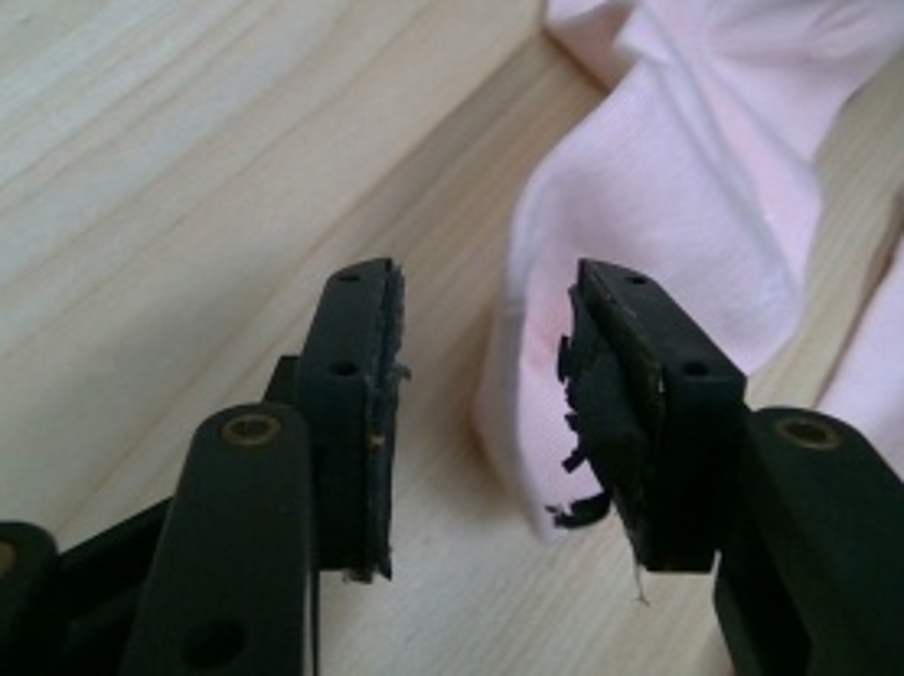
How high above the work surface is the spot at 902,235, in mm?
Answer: 0 mm
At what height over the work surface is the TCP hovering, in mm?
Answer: 27 mm
